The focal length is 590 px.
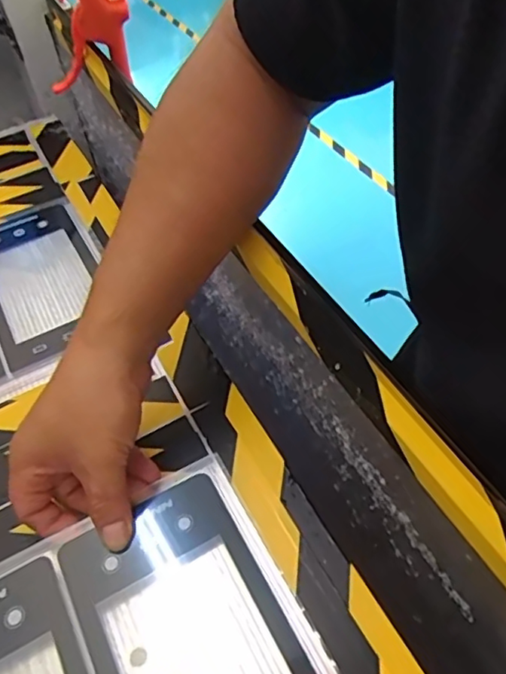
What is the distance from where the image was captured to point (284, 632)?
0.339 meters

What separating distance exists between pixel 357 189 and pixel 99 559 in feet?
1.478

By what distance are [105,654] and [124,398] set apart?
0.141 metres

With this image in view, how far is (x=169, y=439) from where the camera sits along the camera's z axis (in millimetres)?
426

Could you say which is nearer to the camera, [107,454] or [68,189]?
[107,454]

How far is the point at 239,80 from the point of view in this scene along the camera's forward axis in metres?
0.346

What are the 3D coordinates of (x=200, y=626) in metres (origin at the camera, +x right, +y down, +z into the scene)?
(-0.030, 0.166, 0.344)

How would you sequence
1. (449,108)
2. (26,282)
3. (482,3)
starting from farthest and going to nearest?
(26,282) > (449,108) > (482,3)

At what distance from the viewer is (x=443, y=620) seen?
36.8 cm

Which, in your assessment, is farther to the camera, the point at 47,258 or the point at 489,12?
the point at 47,258

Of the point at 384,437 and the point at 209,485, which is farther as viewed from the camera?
the point at 209,485

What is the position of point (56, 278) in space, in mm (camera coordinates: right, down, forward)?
(-179, -54, 534)

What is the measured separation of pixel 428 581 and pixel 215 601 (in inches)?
5.12

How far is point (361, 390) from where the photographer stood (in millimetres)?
329

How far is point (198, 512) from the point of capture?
378 mm

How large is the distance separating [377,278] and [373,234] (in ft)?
0.182

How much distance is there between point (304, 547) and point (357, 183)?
403 millimetres

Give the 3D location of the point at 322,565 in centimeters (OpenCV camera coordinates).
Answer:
(4.2, 13.7, 35.8)

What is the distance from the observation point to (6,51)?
0.822m

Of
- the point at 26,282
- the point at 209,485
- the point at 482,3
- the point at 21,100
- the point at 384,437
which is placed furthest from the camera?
the point at 21,100

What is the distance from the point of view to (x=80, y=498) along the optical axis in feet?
1.254

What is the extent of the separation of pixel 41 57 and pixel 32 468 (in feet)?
1.985

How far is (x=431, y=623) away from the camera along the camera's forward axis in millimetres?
390
